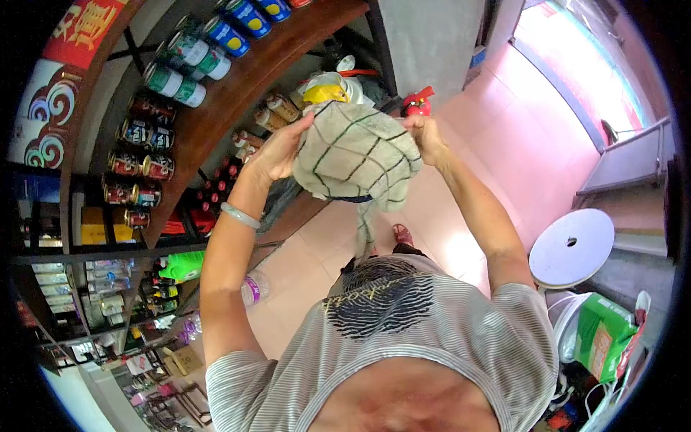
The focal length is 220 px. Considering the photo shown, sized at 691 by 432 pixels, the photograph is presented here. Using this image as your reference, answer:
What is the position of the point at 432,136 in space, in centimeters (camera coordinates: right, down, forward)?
(14.2, -11.8, 32.3)

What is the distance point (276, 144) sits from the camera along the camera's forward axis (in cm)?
28.6

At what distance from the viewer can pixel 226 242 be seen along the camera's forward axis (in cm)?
27.7

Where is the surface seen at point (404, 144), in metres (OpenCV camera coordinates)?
(0.095, -0.102, 0.329)

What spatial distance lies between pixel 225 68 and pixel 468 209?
621 millimetres

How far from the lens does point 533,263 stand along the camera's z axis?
92.3cm

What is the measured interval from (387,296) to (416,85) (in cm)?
89.6

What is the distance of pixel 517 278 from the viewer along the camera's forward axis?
219 millimetres

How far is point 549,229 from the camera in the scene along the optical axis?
99.8cm

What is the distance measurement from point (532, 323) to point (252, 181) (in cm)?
39.8

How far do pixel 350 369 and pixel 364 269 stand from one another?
0.269m

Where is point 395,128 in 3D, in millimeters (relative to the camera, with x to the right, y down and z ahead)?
(81, -128, 328)

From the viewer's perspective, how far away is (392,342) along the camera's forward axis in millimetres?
197

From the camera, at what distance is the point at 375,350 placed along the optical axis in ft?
0.630

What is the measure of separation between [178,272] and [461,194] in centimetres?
130.7

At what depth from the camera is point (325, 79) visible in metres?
0.686

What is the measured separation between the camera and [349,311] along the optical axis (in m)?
0.266
